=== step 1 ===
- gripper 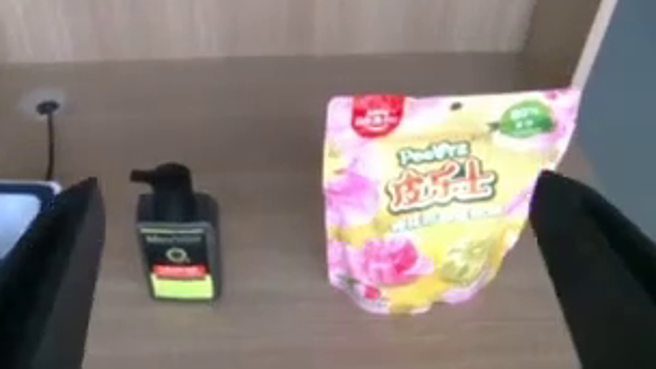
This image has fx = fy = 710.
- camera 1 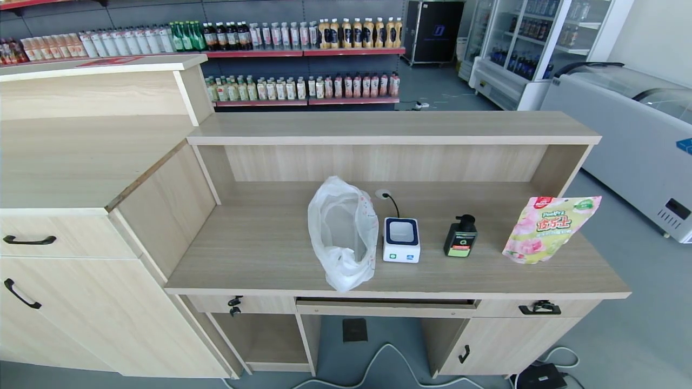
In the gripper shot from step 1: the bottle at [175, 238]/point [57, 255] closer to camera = point [57, 255]
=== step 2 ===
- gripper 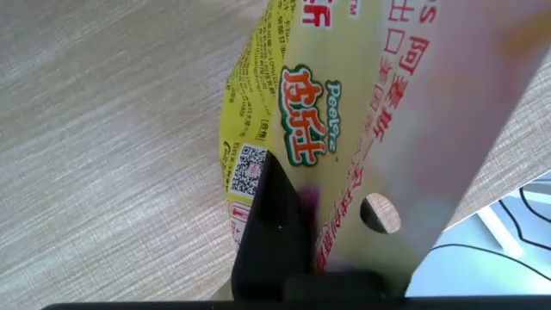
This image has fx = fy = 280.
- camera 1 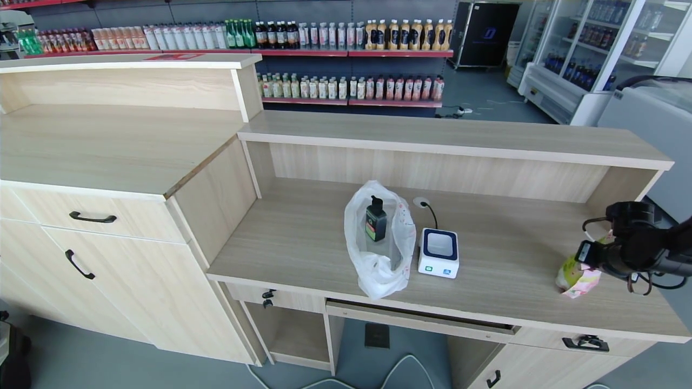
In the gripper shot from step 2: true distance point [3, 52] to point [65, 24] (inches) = 2
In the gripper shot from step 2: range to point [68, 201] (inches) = 8
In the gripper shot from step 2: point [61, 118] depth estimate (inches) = 7
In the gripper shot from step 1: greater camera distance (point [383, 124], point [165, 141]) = point [165, 141]
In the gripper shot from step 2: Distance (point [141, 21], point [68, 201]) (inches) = 5
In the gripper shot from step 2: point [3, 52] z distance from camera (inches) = 7
